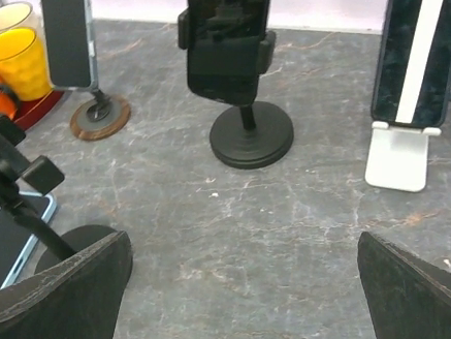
To keep a napkin apart from the phone at (425, 7), which side of the photo, right or left, should it be placed on? Answer: left
Turn this picture through a half turn: is the phone at (425, 7) then on the left or right of it? Answer: left
